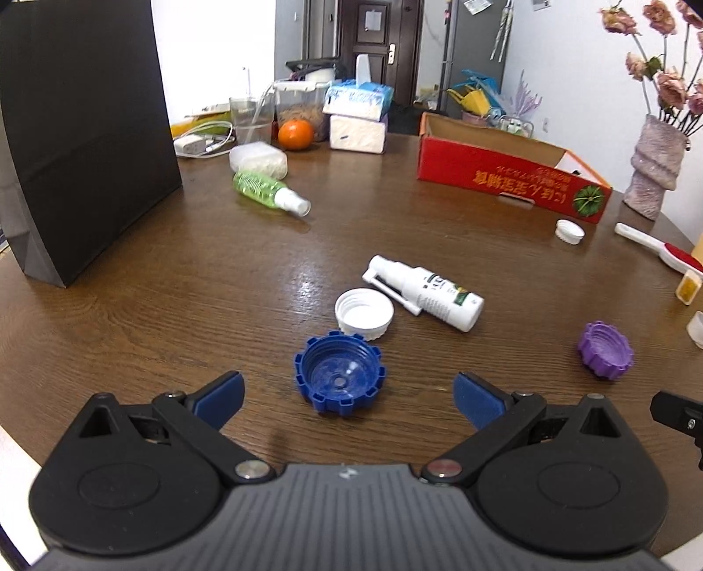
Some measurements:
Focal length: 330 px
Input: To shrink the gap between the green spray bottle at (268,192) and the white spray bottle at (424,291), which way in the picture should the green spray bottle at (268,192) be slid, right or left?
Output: right
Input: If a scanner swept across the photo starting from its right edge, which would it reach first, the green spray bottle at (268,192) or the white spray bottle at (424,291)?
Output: the white spray bottle
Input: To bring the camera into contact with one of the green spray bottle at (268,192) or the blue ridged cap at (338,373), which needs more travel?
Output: the green spray bottle
